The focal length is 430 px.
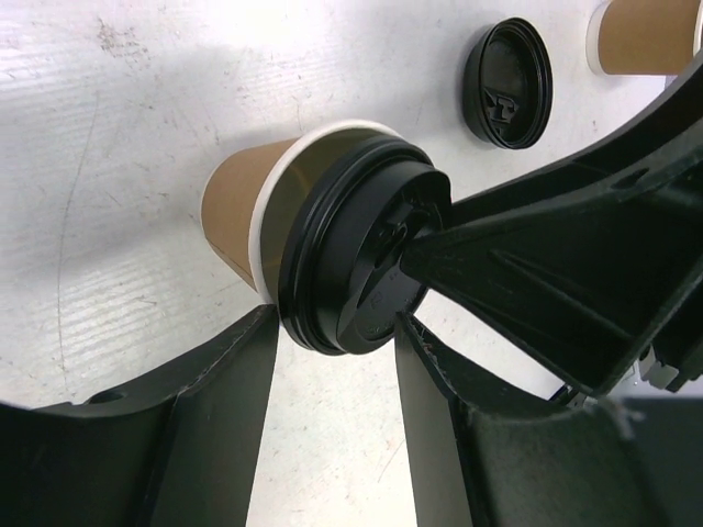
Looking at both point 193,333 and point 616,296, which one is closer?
point 616,296

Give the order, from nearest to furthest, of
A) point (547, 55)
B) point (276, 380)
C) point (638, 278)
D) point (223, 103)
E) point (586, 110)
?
point (638, 278)
point (223, 103)
point (276, 380)
point (547, 55)
point (586, 110)

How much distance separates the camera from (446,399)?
0.074 meters

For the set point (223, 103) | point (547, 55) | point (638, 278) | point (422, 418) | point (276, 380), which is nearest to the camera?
point (422, 418)

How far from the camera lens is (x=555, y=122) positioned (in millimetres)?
402

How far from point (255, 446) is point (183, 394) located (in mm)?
54

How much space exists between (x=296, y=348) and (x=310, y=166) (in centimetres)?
15.5

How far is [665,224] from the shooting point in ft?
0.357

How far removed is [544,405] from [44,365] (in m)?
0.209

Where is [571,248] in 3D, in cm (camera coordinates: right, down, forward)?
(6.5, -0.6, 12.6)

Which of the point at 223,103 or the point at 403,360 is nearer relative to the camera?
the point at 403,360

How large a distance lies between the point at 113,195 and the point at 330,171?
0.371 feet

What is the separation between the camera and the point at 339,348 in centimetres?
15.6

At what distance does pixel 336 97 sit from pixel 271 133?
48 mm

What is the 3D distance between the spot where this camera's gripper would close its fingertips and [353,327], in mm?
8

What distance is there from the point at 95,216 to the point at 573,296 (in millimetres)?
194

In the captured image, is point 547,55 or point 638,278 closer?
point 638,278

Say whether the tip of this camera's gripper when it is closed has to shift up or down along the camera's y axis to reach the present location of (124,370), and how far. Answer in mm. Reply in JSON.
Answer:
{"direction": "down", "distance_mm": 34}

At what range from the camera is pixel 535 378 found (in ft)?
1.643

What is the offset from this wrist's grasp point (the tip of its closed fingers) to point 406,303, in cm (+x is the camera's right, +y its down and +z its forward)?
(2.9, -0.3, 3.0)

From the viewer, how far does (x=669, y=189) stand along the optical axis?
104 millimetres

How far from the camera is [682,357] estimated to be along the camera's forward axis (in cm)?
13.1

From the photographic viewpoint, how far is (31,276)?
18.1 centimetres

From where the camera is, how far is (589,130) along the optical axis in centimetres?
44.4

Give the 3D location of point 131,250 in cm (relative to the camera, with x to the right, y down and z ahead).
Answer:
(-10.3, -0.8, 20.3)

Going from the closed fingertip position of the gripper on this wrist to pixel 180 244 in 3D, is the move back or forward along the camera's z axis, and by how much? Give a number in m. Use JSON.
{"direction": "forward", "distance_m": 0.068}

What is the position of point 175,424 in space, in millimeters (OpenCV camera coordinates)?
(-27, 24, 66)
